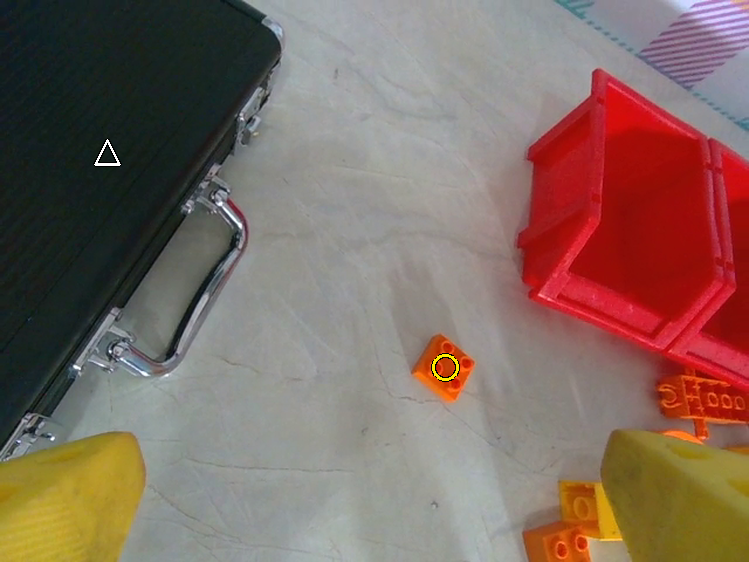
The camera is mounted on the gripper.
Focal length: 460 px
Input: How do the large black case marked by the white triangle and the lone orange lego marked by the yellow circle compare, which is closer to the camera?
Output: the large black case
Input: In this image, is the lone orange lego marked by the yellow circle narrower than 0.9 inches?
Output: no
